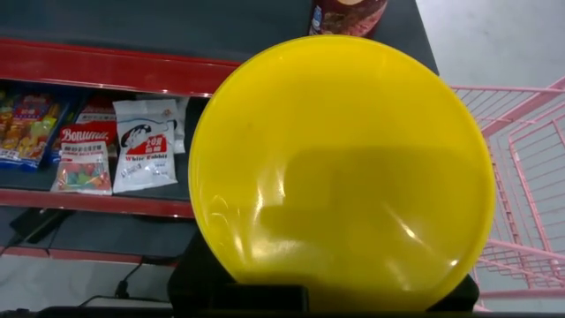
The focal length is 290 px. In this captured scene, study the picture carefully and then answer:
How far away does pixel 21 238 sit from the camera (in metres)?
0.95

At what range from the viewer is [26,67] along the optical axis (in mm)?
290

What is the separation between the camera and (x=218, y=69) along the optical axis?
28.9 centimetres

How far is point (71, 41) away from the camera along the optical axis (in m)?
0.28

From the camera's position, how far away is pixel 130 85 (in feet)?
0.98

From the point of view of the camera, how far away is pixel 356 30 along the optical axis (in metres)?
0.25

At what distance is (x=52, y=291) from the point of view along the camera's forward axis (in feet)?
3.26

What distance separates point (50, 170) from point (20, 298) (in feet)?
2.13

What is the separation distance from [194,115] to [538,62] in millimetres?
2305

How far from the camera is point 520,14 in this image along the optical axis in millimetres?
2115

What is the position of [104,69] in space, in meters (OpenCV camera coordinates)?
(-0.178, -0.095, 0.290)

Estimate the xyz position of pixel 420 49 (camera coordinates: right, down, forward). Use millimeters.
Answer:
(156, -126, 317)

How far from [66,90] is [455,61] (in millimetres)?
2039

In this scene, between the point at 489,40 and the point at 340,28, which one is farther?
the point at 489,40

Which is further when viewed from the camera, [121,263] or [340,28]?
[121,263]

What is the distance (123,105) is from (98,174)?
6.69 inches
